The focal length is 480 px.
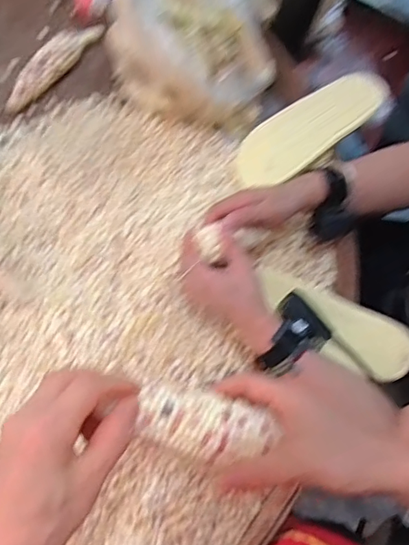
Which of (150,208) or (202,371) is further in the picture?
(150,208)

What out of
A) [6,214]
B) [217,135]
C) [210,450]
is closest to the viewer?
[210,450]

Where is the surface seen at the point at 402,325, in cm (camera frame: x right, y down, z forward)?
(24.3, 7.1, 63.1)

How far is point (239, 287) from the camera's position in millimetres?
571

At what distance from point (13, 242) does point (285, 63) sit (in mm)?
512

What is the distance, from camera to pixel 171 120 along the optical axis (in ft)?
2.60

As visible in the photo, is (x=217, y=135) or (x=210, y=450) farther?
(x=217, y=135)

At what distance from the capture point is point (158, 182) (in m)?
0.74

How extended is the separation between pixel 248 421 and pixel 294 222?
47.0cm

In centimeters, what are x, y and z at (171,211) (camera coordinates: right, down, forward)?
(-5.1, -8.4, 70.9)

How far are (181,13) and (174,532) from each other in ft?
2.27

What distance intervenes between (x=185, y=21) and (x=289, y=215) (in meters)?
0.33

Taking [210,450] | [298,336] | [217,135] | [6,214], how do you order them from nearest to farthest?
[210,450] → [298,336] → [6,214] → [217,135]

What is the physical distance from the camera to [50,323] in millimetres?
611

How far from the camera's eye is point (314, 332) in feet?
1.94

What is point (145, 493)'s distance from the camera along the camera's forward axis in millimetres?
550

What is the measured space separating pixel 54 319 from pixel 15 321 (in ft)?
0.18

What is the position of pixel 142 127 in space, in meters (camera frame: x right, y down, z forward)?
(-0.101, -0.222, 0.779)

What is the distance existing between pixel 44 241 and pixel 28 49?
402mm

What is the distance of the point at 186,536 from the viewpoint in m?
0.54

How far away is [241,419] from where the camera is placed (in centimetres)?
31.2

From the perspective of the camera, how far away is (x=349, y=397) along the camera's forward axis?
553mm

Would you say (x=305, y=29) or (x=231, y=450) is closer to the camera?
(x=231, y=450)
